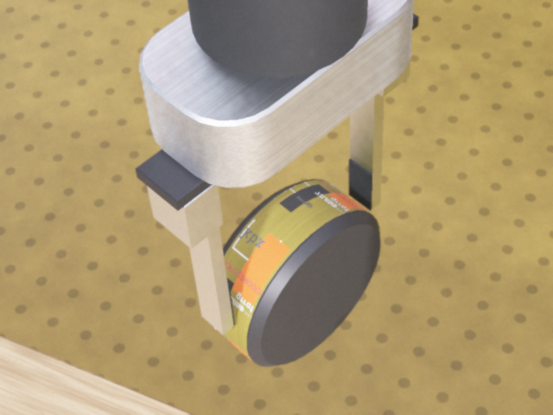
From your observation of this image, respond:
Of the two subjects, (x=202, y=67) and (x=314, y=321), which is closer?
(x=202, y=67)

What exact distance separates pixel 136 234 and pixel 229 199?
0.145 meters

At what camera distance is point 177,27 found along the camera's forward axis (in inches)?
16.47

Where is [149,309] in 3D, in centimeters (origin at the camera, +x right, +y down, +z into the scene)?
(-17.2, 13.8, 161.4)

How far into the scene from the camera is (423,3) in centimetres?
199.7

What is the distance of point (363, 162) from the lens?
0.524m

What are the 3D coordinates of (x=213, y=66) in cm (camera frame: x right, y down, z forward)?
(-2.1, -4.8, 40.6)

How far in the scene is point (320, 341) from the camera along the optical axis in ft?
1.837

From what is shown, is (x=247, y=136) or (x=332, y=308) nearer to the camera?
(x=247, y=136)

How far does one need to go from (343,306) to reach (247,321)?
66 millimetres

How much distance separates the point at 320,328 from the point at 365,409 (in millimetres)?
975

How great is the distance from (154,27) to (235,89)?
1.619 metres

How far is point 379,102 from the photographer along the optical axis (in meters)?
0.492

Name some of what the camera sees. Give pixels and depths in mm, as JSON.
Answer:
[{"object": "can", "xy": [297, 270], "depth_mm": 499}]

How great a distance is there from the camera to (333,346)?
1564 mm

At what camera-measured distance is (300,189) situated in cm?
51.9

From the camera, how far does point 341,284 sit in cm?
54.0

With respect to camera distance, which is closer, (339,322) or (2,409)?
(339,322)
